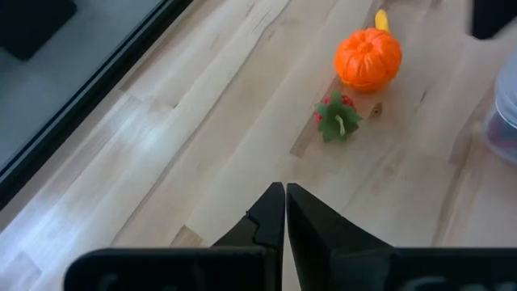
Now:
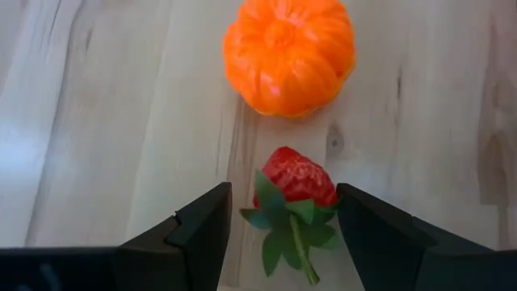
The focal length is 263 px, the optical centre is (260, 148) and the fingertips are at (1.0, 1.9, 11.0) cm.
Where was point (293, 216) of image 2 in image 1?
[340, 117]
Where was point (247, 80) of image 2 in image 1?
[343, 62]
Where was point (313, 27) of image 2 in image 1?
[381, 46]
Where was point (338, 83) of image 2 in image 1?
[386, 77]
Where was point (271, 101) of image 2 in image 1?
[351, 74]
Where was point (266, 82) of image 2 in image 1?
[351, 63]
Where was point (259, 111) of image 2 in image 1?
[344, 80]
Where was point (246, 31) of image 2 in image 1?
[350, 43]
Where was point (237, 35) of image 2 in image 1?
[346, 43]
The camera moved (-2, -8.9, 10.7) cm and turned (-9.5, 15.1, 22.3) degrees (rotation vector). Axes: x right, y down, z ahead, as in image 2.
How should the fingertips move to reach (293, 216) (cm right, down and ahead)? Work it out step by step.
Match in image 1: (340, 117)
Lens distortion: small
Corrected for the turn = (340, 117) rotated by (9.5, -15.1, -22.3) degrees = (246, 59)
Disparity in y = 59 - 216 = -157 px
Pixels from centre = 59 - 148 = -89 px
Depth = (focal length · move down - pixels from centre · move ahead) / disparity = (263 · (-8.9) - (-89) · 10.7) / (-157) = (-2340.7 - (-952.3)) / (-157) = -1388.4 / (-157) = 8.8 cm
Right of the camera = (x - centre x) · depth / focal length = (293 - 260) · 8.8 / 263 = 1.1 cm
Down from the camera = (y - centre y) · depth / focal length = (216 - 148) · 8.8 / 263 = 2.3 cm
Offset = (right, down, depth) - fingertips = (1.1, 2.3, 8.8) - (1.0, 1.9, 11.0) = (0.1, 0.4, -2.2) cm
If I closed now, would that point be between the fingertips? yes
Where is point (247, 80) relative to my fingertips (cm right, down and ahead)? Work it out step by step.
Match in image 1: (343, 62)
Lens distortion: small
Corrected for the turn = (343, 62) rotated by (9.5, -15.1, -22.3) degrees = (227, 1)
Disparity in y = 1 - 80 = -79 px
Pixels from centre = 1 - 148 = -147 px
Depth = (focal length · move down - pixels from centre · move ahead) / disparity = (263 · (-8.9) - (-147) · 10.7) / (-79) = (-2340.7 - (-1572.9)) / (-79) = -767.8 / (-79) = 9.7 cm
Right of the camera = (x - centre x) · depth / focal length = (247 - 260) · 9.7 / 263 = -0.5 cm
Down from the camera = (y - centre y) · depth / focal length = (80 - 148) · 9.7 / 263 = -2.5 cm
Offset = (right, down, depth) - fingertips = (-0.5, -2.5, 9.7) - (1.0, 1.9, 11.0) = (-1.5, -4.4, -1.3) cm
If I closed now, would that point be between the fingertips? no
